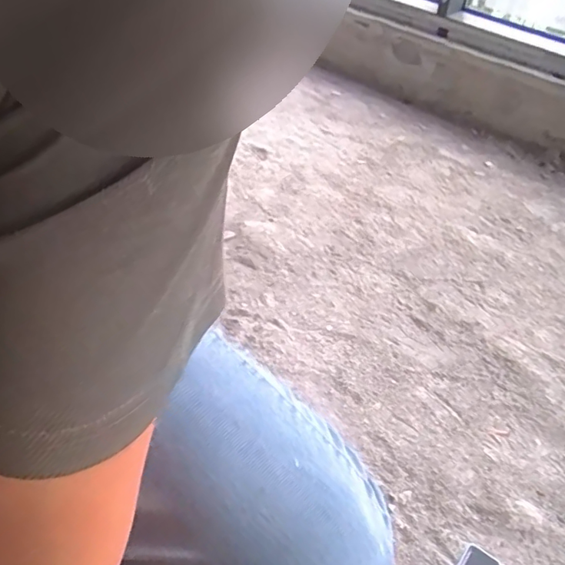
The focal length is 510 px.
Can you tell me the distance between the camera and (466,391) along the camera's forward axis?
0.81 m

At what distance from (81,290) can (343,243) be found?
3.239 ft

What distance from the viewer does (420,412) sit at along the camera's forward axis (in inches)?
30.35

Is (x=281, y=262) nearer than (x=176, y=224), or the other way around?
(x=176, y=224)

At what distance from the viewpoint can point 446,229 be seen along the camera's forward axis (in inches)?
46.67

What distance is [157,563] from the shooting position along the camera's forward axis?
0.26 metres

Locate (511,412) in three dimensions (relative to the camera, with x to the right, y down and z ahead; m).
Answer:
(0.363, 0.206, 0.771)

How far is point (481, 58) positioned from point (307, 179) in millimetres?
703

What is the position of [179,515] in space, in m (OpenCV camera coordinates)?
(-0.055, 0.125, 0.269)

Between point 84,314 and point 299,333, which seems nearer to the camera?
point 84,314

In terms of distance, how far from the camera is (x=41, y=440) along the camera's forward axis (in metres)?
0.19

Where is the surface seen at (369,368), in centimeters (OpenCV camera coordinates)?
(14.5, 14.4, 83.7)

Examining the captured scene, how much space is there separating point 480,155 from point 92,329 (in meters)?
1.49

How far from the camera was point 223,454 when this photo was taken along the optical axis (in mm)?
282

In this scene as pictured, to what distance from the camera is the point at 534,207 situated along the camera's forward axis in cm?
125.9

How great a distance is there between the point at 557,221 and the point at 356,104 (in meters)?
0.83

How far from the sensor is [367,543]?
0.26 metres

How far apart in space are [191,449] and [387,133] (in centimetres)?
143.7

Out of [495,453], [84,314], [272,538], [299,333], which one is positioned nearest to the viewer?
[84,314]

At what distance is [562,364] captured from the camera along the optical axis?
2.786ft

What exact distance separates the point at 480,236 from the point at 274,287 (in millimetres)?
508

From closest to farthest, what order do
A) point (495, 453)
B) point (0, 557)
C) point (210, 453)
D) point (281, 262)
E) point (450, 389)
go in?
point (0, 557), point (210, 453), point (495, 453), point (450, 389), point (281, 262)

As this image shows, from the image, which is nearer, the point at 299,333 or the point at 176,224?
the point at 176,224
